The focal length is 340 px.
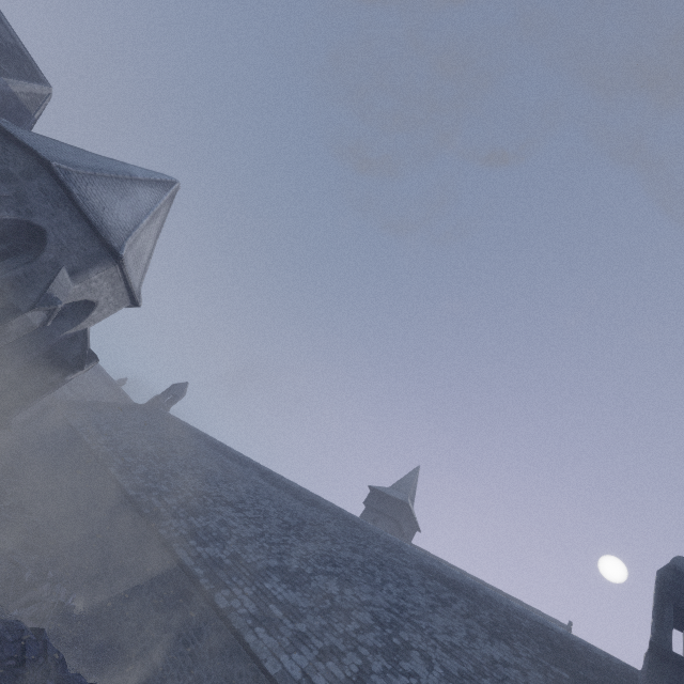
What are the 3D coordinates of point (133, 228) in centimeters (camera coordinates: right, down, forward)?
(-724, -394, 1185)

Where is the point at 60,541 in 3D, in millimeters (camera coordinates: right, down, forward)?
(-11406, 8073, 13852)

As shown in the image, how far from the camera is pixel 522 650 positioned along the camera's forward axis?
10.5m

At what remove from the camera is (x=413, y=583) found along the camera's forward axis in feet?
43.2

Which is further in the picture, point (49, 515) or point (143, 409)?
point (143, 409)

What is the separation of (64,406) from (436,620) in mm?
35184

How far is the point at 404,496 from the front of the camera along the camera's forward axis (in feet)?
102

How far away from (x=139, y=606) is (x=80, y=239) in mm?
12019

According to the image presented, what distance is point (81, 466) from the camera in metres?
20.7

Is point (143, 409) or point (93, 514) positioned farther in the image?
point (143, 409)

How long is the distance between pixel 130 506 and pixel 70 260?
38.5 feet

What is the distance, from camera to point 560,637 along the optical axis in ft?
37.6

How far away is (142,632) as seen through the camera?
10672 mm

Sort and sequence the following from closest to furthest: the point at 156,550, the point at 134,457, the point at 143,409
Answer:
the point at 156,550 < the point at 134,457 < the point at 143,409

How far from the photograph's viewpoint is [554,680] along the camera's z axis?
9586 mm

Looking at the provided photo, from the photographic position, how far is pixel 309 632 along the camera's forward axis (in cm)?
986

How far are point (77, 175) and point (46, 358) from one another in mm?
5909

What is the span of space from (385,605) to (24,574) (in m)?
10.7

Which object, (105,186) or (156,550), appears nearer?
(105,186)

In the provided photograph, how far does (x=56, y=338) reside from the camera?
11.2 meters

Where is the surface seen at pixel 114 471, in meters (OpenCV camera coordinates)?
(-12.44, 7.11, 18.73)

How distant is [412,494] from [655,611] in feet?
73.8

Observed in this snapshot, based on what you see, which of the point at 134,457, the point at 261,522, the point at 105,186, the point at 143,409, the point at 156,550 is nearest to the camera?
the point at 105,186
